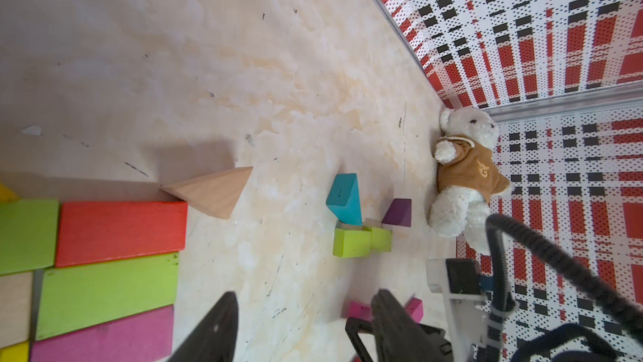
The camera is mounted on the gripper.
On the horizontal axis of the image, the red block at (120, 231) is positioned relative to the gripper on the left.
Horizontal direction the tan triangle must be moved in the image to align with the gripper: right.
